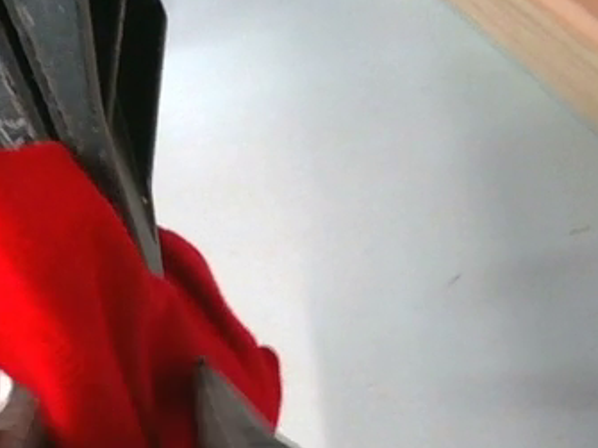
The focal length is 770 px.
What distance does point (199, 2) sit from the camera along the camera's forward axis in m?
0.571

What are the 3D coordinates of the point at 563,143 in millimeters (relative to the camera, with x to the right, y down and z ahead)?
(144, -44, 481)

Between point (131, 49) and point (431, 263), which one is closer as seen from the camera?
point (131, 49)

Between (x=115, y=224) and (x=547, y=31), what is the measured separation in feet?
1.300

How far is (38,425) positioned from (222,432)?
2.7 centimetres

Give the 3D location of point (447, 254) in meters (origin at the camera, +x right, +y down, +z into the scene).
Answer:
(0.079, 0.018, 0.453)

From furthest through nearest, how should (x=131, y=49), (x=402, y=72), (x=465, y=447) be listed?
(x=402, y=72) → (x=465, y=447) → (x=131, y=49)

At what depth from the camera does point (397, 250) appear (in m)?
0.457

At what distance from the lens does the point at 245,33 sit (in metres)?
0.552

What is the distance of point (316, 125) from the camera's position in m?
0.506

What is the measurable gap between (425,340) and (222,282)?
11.8 cm

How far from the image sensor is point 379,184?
1.575ft

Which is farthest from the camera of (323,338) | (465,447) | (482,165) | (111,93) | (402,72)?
(402,72)

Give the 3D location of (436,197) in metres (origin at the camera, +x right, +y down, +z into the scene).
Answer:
(0.075, -0.014, 0.471)

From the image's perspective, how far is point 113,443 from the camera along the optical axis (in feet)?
0.364

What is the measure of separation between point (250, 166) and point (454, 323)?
157mm

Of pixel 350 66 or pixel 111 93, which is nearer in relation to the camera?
pixel 111 93

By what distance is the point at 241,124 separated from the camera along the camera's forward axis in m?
0.514

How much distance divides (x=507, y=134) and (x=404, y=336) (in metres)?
0.140

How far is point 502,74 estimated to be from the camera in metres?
0.511

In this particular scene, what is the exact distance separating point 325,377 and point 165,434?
0.987ft

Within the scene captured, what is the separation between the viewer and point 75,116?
0.460ft

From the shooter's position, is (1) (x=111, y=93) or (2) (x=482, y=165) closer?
(1) (x=111, y=93)
